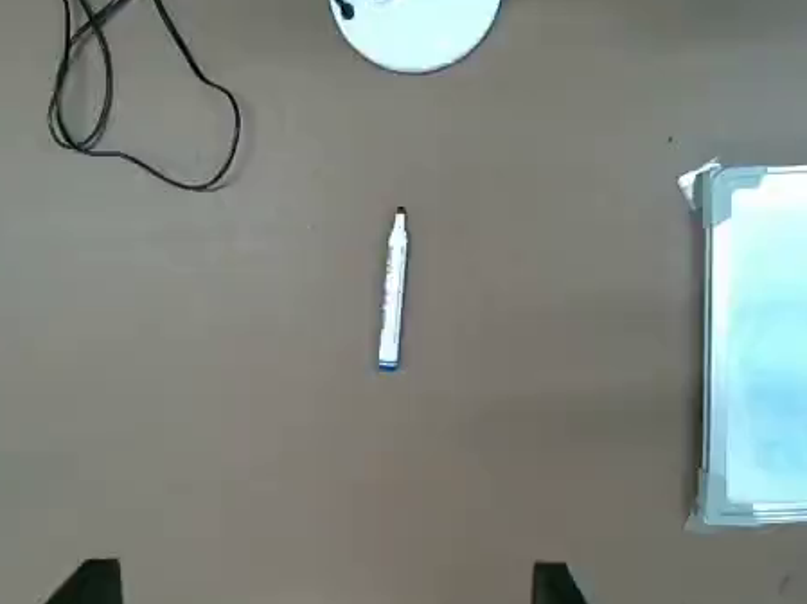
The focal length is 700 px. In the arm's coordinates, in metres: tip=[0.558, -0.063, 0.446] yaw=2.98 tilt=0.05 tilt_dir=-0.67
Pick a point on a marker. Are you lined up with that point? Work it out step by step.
Marker: pixel (390, 293)
Going straight down, the gripper lands at: (389, 353)
Error right in the image ~ 0.001 m
Error up in the image ~ 0.049 m
Image right, in the arm's axes = (cos(yaw), sin(yaw)) = (cos(2.98), sin(2.98)) = (-0.987, 0.161)
Image up, in the arm's axes = (-sin(yaw), cos(yaw)) = (-0.161, -0.987)
Move = error right * image right + error up * image up = 0.001 * (-0.987, 0.161) + 0.049 * (-0.161, -0.987) = (-0.009, -0.048) m
Goal = tip + move = (0.558, -0.063) + (-0.009, -0.048) = (0.549, -0.111) m
Length of the move = sqrt((-0.009)**2 + (-0.048)**2) = 0.049 m
Lined up (within 0.02 m)? 0.049 >= 0.02, so no
